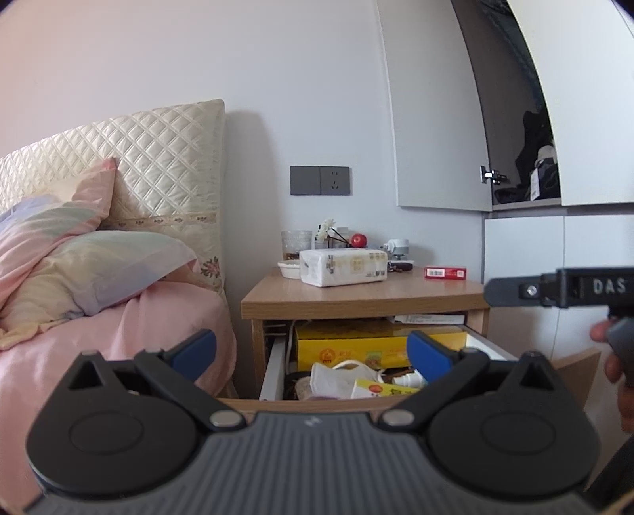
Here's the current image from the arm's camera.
Input: Nearer to camera: the surface at (195, 98), or the surface at (425, 302)?
Output: the surface at (425, 302)
Input: What is the distance between the surface at (524, 443) and the surface at (380, 227), measured point to point? (in millimeters)
Output: 829 millimetres
Input: what is the distance from camera to the surface at (380, 227) minus the distance to the surface at (524, 443)
(in millimeters)
Output: 802 millimetres
Input: What's the straight distance from the surface at (254, 212) over to the surface at (262, 103)? (in millimeters)
Output: 338 millimetres
Input: Any idea how far the surface at (195, 98) is from the surface at (262, 277)? (in millimeters)
Output: 596 millimetres
Input: What's the distance to the surface at (262, 103) from the camera position? (in millimeters)
Output: 773 millimetres
Input: Depth of the surface at (254, 212) from the viewer? (in millimeters)
Output: 803 millimetres
Input: What's the depth to the surface at (262, 277)? (in millimeters)
Output: 818 millimetres
